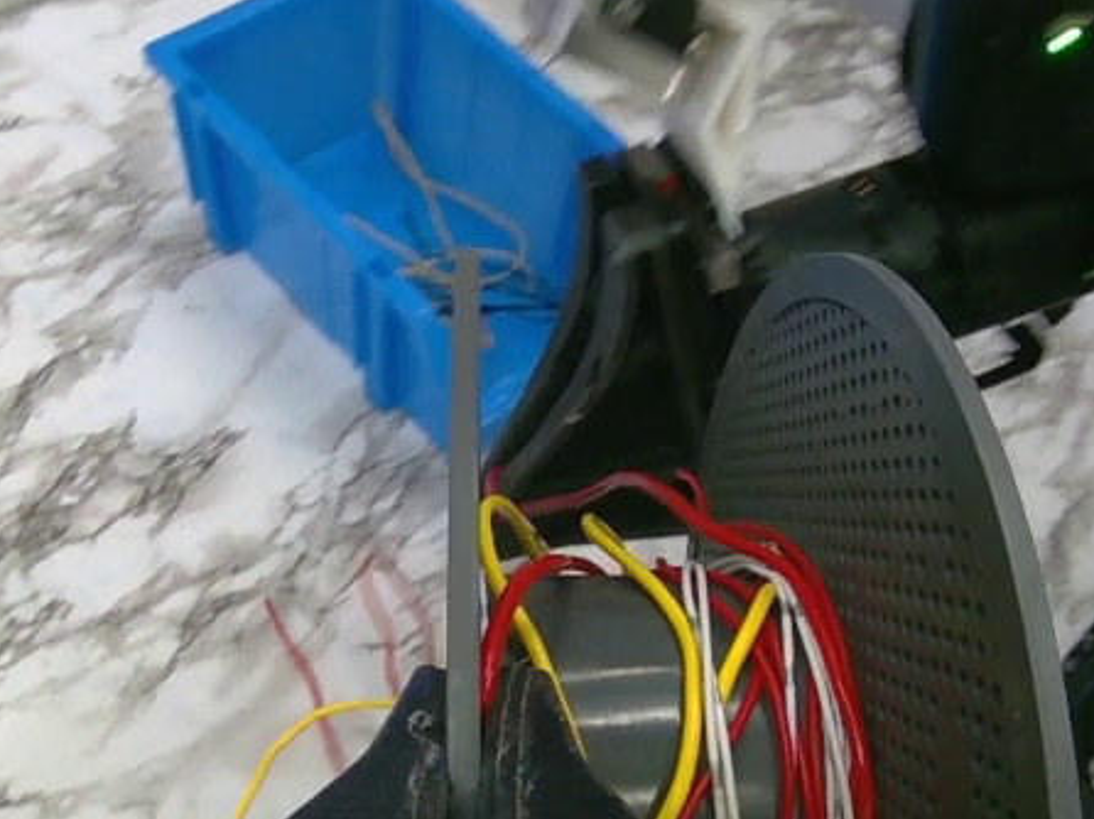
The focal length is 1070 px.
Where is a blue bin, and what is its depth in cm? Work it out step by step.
Location: (359, 40)
Edge pixels: (283, 287), (497, 37)
Apparent size = sqrt((497 - 283)^2 + (287 - 37)^2) = 329 px
Real size ≈ 16.9 cm
Distance from the camera = focal length * real size / apparent size = 1070 * 16.9 / 329 = 55.0 cm
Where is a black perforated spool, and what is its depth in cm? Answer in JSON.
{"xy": [852, 445], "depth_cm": 16.7}
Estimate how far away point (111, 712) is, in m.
0.480
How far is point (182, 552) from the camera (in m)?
0.517
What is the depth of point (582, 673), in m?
0.170
